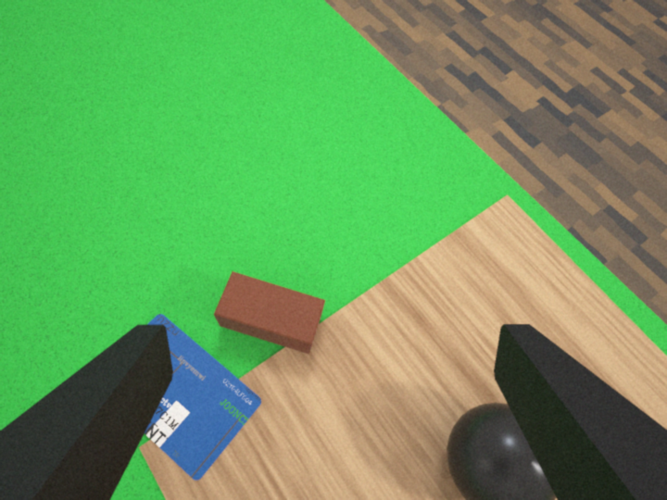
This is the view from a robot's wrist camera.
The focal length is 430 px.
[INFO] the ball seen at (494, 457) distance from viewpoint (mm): 206
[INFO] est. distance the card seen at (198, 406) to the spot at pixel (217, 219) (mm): 125
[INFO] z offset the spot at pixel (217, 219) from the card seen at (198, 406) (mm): 55
